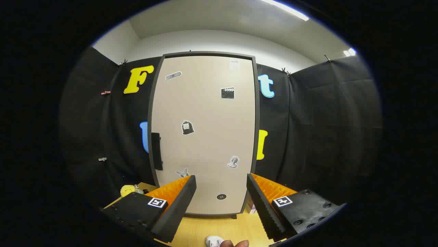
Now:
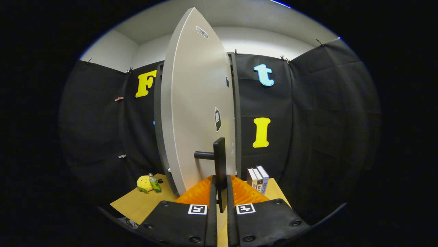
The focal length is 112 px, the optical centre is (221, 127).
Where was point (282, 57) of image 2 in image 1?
[283, 69]
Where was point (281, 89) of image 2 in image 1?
[279, 102]
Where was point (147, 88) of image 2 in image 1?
[139, 84]
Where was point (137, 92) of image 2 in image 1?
[126, 87]
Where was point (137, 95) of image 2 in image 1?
[125, 91]
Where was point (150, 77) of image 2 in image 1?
[144, 72]
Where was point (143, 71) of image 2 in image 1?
[137, 65]
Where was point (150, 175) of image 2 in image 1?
[135, 185]
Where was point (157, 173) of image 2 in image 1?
[141, 182]
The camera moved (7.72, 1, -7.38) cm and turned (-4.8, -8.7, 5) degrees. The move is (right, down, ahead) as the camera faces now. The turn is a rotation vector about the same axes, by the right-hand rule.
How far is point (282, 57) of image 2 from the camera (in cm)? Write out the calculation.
Match in image 1: (283, 69)
Lens distortion: too large to triangulate
Depth ≈ 77.9 cm
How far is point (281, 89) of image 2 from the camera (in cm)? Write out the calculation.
Match in image 1: (279, 102)
Lens distortion: too large to triangulate
Depth ≈ 82.2 cm
